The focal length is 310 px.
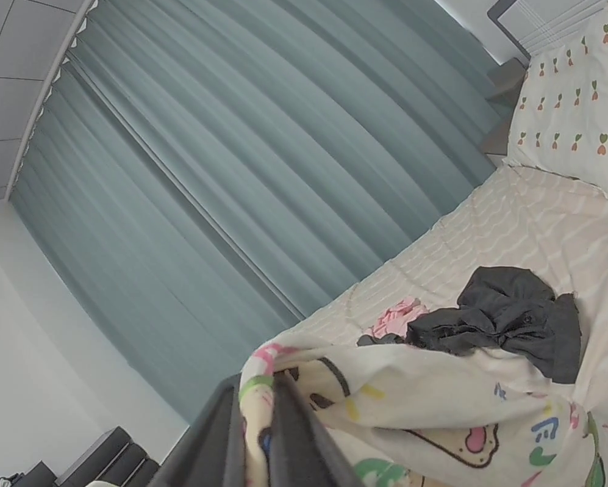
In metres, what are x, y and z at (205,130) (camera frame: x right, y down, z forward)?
(-0.549, -0.640, 1.664)

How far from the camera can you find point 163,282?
6.782ft

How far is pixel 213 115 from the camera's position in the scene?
63.93 inches

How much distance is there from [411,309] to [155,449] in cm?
247.5

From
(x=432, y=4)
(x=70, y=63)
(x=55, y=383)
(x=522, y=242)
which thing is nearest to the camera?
(x=522, y=242)

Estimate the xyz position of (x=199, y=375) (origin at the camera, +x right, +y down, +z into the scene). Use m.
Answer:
(-0.773, 1.031, 2.270)

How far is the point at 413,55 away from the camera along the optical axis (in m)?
1.35

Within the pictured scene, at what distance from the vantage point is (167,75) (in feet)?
5.24

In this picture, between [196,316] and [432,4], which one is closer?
[432,4]

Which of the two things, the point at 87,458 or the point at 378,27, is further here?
the point at 87,458

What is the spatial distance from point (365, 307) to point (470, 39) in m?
1.33

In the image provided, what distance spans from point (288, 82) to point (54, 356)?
2.71 metres

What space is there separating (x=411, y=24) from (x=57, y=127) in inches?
99.97

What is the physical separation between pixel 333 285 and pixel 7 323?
283.4 cm

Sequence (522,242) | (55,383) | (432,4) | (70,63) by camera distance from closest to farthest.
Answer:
(522,242)
(432,4)
(70,63)
(55,383)

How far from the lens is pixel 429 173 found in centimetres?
150.7

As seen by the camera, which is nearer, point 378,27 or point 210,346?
point 378,27

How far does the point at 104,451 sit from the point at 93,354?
2.642 feet

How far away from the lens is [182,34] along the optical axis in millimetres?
1498

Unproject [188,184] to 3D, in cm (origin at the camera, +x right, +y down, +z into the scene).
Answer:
(-68.9, -35.1, 178.9)

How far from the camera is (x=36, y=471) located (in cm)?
137.5

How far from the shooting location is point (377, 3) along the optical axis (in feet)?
4.23

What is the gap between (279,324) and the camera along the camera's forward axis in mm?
1936
